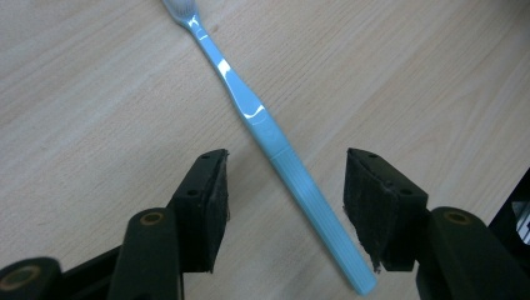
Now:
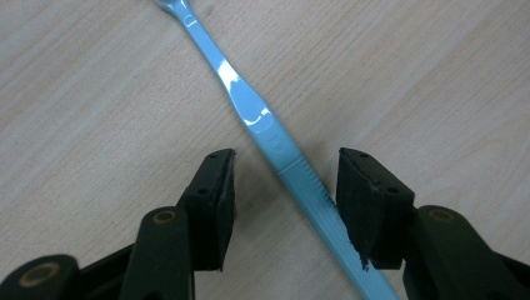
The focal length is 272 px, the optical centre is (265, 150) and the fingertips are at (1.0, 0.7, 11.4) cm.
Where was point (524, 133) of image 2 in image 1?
[447, 135]
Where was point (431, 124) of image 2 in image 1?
[384, 126]
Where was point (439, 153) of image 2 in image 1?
[391, 148]
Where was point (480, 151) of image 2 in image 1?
[419, 148]
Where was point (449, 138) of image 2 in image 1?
[397, 137]
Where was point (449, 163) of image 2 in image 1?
[398, 157]
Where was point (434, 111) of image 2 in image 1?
[386, 116]
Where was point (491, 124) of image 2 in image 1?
[426, 127]
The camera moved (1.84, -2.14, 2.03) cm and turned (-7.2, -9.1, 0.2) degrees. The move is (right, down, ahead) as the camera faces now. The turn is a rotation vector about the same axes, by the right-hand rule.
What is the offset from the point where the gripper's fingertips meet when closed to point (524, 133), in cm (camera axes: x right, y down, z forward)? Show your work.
Same point in image 1: (447, 135)
Lens distortion: small
Without the rotation = (447, 135) rotated by (7.2, 9.1, -0.2) degrees = (521, 95)
Disparity in y = 95 - 133 = -38 px
Pixels from centre = 95 - 150 = -55 px
Depth = (focal length · move down - pixels from centre · move ahead) / disparity = (272 · (-2.14) - (-55) · 2.03) / (-38) = (-582.08 - (-111.65)) / (-38) = -470.43 / (-38) = 12.4 cm
Right of the camera = (x - centre x) · depth / focal length = (524 - 265) · 12.4 / 272 = 11.8 cm
Down from the camera = (y - centre y) · depth / focal length = (133 - 150) · 12.4 / 272 = -0.8 cm
From the fingertips = (right, down, depth) - fingertips = (11.8, -0.8, 12.4) - (1.0, 0.7, 11.4) = (10.8, -1.5, 1.0) cm
Between the fingers? no
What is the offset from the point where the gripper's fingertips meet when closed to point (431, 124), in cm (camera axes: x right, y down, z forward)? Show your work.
Same point in image 1: (384, 126)
Lens distortion: small
Without the rotation = (384, 126) rotated by (7.2, 9.1, -0.2) degrees = (443, 87)
Disparity in y = 87 - 124 = -37 px
Pixels from centre = 87 - 150 = -63 px
Depth = (focal length · move down - pixels from centre · move ahead) / disparity = (272 · (-2.14) - (-63) · 2.03) / (-37) = (-582.08 - (-127.89)) / (-37) = -454.19 / (-37) = 12.3 cm
Right of the camera = (x - centre x) · depth / focal length = (431 - 265) · 12.3 / 272 = 7.5 cm
Down from the camera = (y - centre y) · depth / focal length = (124 - 150) · 12.3 / 272 = -1.2 cm
From the fingertips = (right, down, depth) - fingertips = (7.5, -1.2, 12.3) - (1.0, 0.7, 11.4) = (6.5, -1.9, 0.9) cm
Between the fingers? no
